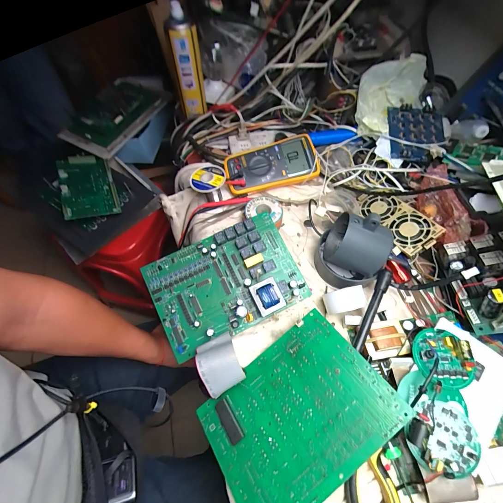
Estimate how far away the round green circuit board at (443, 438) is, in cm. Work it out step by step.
Edges: (451, 401), (451, 478)
Actual size ≈ 8.6 cm
Size in pixels = 478 - 401 = 77 px
Focal length ≈ 260 px
Depth = focal length * actual size / size in pixels = 260 * 8.6 / 77 = 29.0 cm
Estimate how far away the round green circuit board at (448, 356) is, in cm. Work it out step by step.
Edges: (413, 358), (474, 358)
Actual size ≈ 7.7 cm
Size in pixels = 474 - 413 = 61 px
Depth = focal length * actual size / size in pixels = 260 * 7.7 / 61 = 32.8 cm
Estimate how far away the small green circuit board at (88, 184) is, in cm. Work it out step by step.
Edges: (83, 155), (91, 217)
Actual size ≈ 16.3 cm
Size in pixels = sqrt((91 - 83)^2 + (217 - 155)^2) = 63 px
Depth = focal length * actual size / size in pixels = 260 * 16.3 / 63 = 67.3 cm
